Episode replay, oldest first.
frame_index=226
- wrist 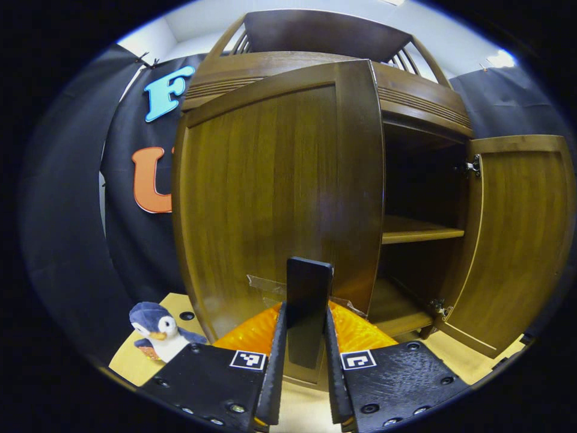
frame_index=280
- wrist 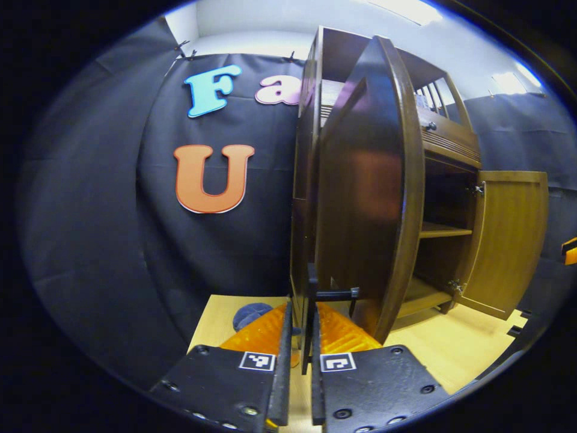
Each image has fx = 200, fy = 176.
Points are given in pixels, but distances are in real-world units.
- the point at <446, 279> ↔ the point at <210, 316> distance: 0.82 metres.
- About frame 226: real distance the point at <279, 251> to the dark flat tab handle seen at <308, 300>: 0.07 metres.
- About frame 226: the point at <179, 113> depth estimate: 0.58 metres.
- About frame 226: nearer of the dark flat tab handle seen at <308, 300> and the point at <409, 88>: The dark flat tab handle seen at <308, 300>.
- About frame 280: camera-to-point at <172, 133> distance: 0.59 metres.
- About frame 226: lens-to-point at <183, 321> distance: 0.46 metres.
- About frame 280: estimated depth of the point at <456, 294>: 0.41 metres.
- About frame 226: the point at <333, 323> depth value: 0.10 metres.
